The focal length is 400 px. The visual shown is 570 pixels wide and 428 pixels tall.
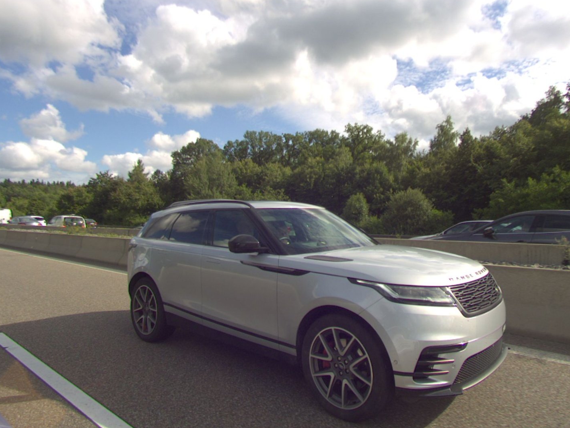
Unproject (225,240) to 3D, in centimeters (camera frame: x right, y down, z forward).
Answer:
(-75, 33, 520)

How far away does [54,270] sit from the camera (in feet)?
39.0

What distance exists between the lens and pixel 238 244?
15.2ft

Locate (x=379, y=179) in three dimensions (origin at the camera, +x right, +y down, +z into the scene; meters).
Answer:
(12.40, -4.41, 52.15)

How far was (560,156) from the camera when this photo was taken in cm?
3743

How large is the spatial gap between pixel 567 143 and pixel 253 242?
42.6 metres

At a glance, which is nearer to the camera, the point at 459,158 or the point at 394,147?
the point at 459,158

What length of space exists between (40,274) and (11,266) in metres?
2.90

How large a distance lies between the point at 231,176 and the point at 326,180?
49.2ft

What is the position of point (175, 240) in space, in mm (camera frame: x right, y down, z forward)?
(-1300, 305, 4862)

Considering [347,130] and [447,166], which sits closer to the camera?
[447,166]

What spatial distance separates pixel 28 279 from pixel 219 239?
24.8 feet

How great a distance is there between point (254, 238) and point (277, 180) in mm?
59028

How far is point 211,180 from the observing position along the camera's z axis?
2532 inches

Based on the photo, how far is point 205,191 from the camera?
59.6 meters

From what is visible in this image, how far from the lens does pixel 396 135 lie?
5742 cm

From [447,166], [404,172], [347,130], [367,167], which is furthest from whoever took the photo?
[347,130]

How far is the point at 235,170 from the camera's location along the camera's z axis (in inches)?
2945

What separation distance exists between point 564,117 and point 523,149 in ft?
28.6

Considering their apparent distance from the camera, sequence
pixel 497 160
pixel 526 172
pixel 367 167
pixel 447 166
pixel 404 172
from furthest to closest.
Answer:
1. pixel 404 172
2. pixel 367 167
3. pixel 447 166
4. pixel 497 160
5. pixel 526 172

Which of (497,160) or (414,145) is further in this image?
(414,145)

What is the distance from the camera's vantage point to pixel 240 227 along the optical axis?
6.29 metres

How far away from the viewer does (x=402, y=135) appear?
58665 mm
